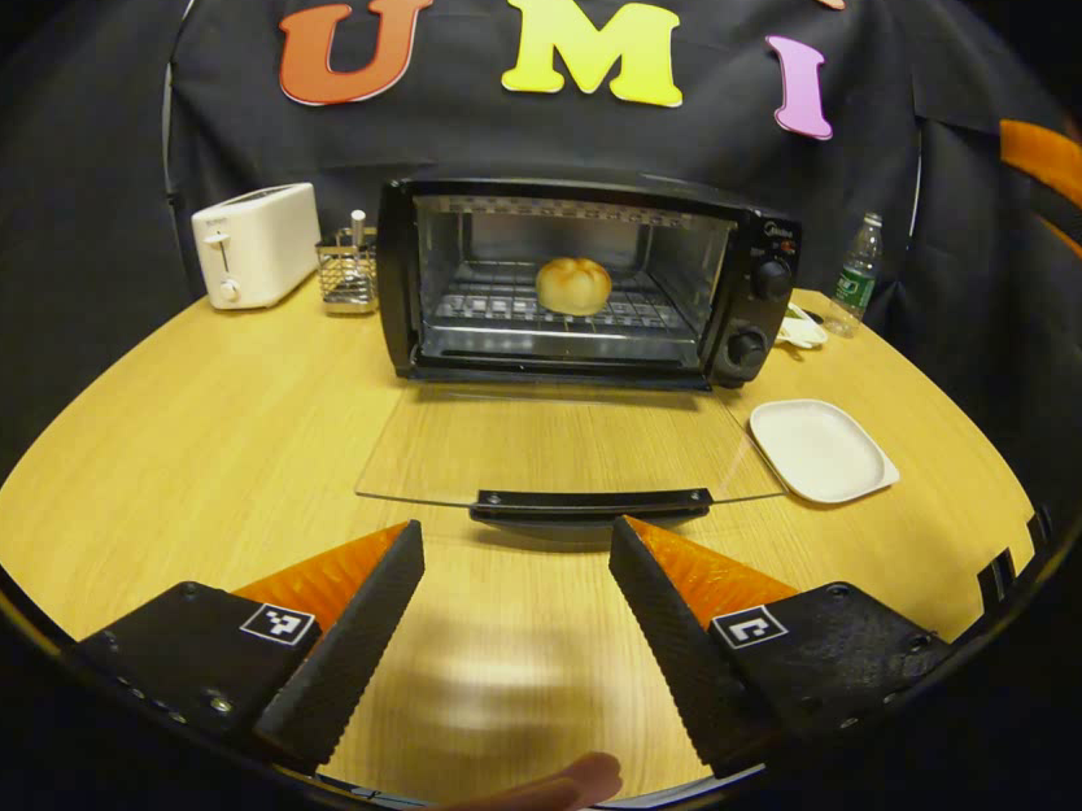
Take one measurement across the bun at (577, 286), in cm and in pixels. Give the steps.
Real span ~ 6.7 cm
Edges: (537, 286), (610, 286)
Span in the image = 610 - 537 = 73 px
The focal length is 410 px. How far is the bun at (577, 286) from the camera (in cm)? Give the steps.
Distance from the camera = focal length * real span / span in the image = 410 * 6.7 / 73 = 37.6 cm
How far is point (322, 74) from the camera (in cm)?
51.4
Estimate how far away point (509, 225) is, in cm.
49.8
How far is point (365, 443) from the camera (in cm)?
28.8
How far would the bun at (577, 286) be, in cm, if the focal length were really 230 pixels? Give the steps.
Distance from the camera = focal length * real span / span in the image = 230 * 6.7 / 73 = 21.1 cm
